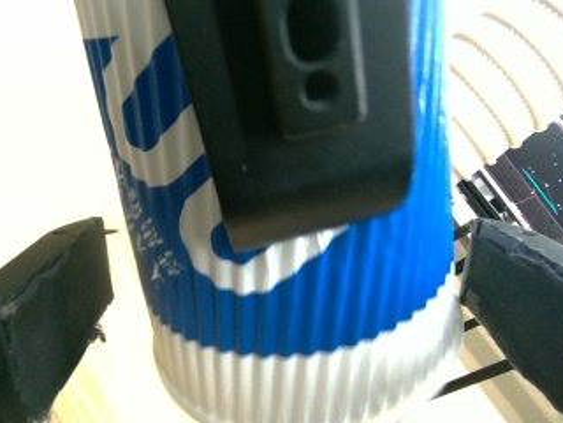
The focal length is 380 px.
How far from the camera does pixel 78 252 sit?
0.071m

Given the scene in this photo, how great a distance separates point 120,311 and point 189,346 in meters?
0.112

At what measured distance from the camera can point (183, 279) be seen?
6.4cm

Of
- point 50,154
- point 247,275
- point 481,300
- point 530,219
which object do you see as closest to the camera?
point 247,275

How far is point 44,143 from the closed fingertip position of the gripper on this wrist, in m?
0.149

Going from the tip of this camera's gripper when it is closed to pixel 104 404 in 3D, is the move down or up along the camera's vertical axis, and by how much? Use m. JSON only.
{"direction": "down", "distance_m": 0.065}

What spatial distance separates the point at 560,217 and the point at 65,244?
200.5 centimetres

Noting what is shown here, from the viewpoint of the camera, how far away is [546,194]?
1.673m

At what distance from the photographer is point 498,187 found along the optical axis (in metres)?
1.726

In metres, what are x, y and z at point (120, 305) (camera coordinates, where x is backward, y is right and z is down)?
(-0.167, -0.073, 0.042)

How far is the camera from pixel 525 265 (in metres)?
0.070

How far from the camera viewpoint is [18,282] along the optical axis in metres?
0.056

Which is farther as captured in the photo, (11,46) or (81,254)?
(11,46)

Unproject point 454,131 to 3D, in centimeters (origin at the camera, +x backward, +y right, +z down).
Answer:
(-21.7, 9.5, -4.4)

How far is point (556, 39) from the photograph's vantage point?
195mm

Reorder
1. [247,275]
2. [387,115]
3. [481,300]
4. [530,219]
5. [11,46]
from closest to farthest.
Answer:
[387,115], [247,275], [481,300], [11,46], [530,219]

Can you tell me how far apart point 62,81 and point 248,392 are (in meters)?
0.233

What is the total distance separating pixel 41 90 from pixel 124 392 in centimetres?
17.1

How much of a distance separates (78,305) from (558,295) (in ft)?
0.272

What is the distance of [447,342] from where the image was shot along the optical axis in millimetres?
79

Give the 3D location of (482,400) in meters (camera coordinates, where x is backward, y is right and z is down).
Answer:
(-0.504, 0.256, 0.241)

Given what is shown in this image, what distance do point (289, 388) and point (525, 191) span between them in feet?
6.332

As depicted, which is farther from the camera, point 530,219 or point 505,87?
point 530,219

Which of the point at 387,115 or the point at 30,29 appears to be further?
the point at 30,29

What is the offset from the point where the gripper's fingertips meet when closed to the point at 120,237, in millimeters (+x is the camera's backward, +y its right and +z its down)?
(-77, -83, 7)

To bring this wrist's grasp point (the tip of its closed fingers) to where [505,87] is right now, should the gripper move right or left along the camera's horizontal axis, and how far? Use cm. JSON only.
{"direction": "right", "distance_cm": 11.5}

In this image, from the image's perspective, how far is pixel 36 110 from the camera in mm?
196
